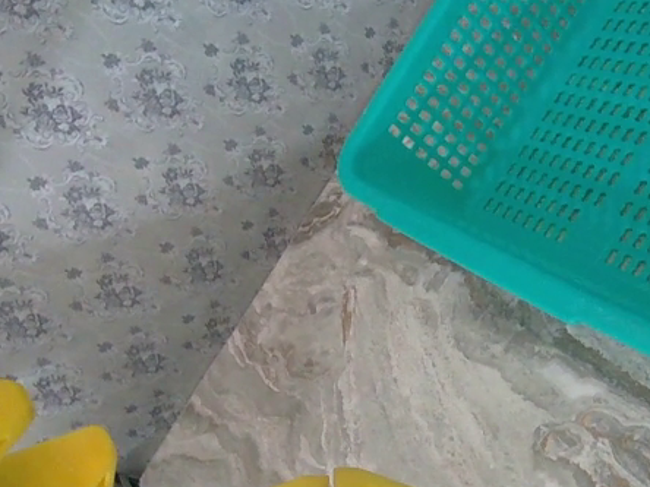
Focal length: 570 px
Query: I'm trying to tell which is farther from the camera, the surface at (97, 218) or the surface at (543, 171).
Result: Probably the surface at (97, 218).
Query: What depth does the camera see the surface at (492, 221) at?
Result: That's 409 mm.
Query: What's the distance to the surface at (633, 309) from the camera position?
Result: Somewhere near 229 mm.
